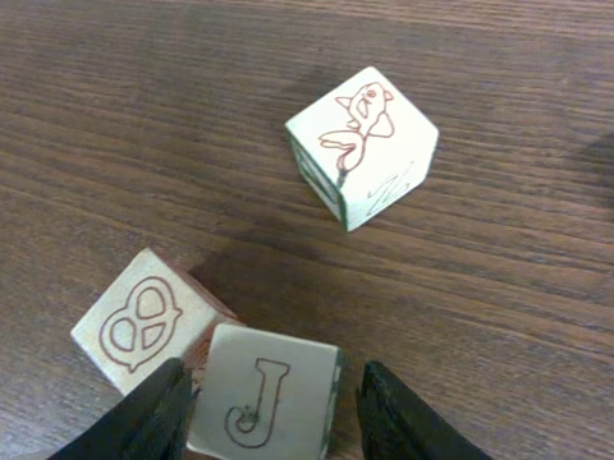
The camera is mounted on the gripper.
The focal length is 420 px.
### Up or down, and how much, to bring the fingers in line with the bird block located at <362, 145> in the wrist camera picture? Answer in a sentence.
In tool coordinates, the vertical delta from the gripper's pointing axis to the bird block located at <362, 145> is 45 mm up.

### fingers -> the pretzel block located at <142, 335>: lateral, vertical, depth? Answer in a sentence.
Measured from the fingertips in the gripper frame, the pretzel block located at <142, 335> lies 33 mm to the left, 3 mm up and 13 mm forward.

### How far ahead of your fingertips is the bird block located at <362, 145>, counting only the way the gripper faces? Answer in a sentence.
The approach-axis offset between the TCP and the bird block located at <362, 145> is 40 mm.

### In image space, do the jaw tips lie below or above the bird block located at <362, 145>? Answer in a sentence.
In the picture, the jaw tips are below the bird block located at <362, 145>.

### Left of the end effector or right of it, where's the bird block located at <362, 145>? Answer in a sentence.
The bird block located at <362, 145> is positioned to the gripper's right.

